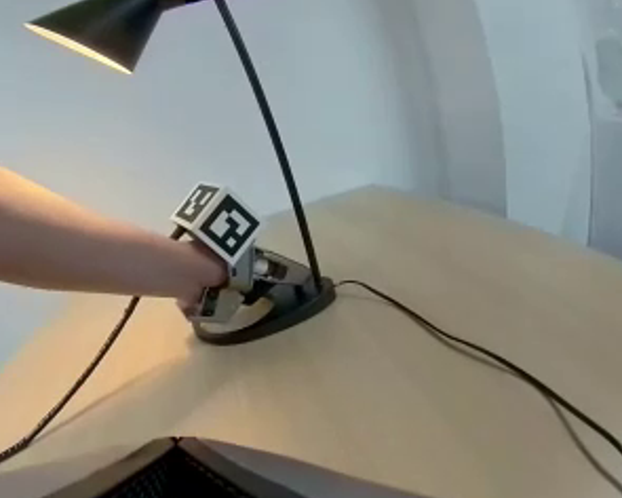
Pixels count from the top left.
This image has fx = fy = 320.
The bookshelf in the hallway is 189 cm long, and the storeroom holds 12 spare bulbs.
Is it the surface at (359, 87) or the surface at (340, 404) that's closer to the camera?
The surface at (340, 404)
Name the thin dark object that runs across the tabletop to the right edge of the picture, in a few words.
a black power cord
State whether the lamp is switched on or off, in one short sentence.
The lamp is switched on.
Depth ordering question: the surface at (334, 315) in front of the surface at (296, 83) relative to the camera? (yes/no)
Yes
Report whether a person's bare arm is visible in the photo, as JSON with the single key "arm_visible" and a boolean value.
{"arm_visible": true}
Relative to the camera, is the shade at pixel (146, 7) farther off than the surface at (256, 138)? (yes/no)
No
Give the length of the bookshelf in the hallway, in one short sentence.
The bookshelf in the hallway is 189 cm long.
Range to the surface at (332, 226)?
About 774 mm
